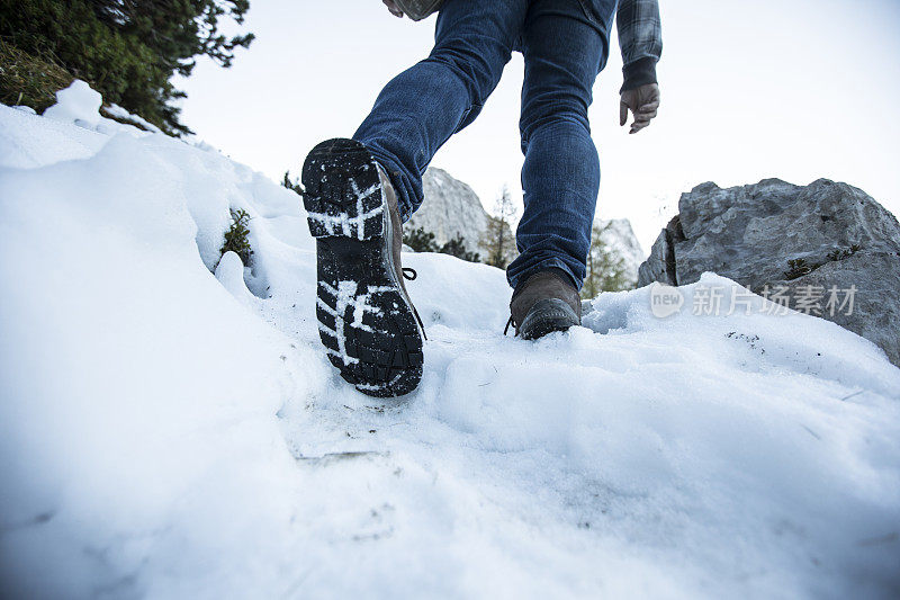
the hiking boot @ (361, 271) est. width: 104 mm
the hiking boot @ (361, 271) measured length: 290 mm
